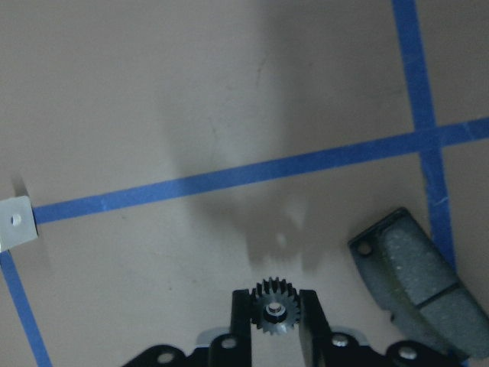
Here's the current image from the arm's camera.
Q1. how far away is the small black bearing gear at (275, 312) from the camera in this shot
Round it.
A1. It's roughly 15 centimeters from the lens.

